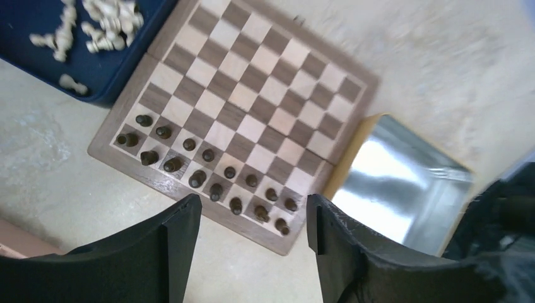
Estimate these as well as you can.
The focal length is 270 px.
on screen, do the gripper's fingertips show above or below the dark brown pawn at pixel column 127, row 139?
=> The gripper's fingertips appear below the dark brown pawn at pixel column 127, row 139 in the image.
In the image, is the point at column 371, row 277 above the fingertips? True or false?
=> False.
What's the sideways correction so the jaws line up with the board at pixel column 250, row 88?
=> Roughly 2.0 cm left.
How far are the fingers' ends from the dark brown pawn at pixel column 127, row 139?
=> Around 23.3 cm to the dark brown pawn at pixel column 127, row 139.
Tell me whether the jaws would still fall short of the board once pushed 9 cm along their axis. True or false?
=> true
